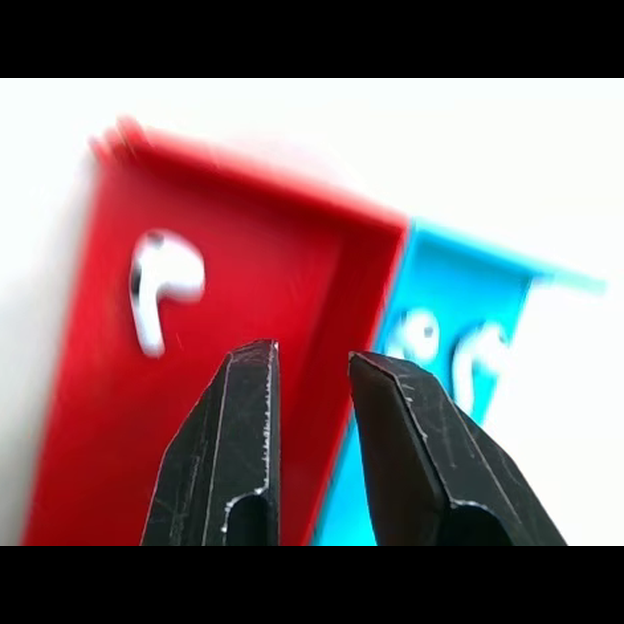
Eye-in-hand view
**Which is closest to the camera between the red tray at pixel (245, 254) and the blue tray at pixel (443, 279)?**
The closer one is the red tray.

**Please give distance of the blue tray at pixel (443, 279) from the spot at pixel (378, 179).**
Best guess: 3.7 cm.

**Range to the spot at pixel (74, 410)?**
The camera is 13.3 cm from the spot at pixel (74, 410).

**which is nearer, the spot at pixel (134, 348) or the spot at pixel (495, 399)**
It looks like the spot at pixel (134, 348) is nearer.

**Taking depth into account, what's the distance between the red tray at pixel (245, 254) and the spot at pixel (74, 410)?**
~6.1 cm

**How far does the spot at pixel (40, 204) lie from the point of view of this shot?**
It's roughly 12.2 cm from the lens.

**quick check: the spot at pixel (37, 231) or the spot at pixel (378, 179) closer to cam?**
The closer one is the spot at pixel (37, 231).

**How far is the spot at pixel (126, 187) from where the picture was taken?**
The spot at pixel (126, 187) sits about 12.6 cm away.

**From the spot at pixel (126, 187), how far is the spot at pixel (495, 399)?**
That's roughly 14.3 cm.

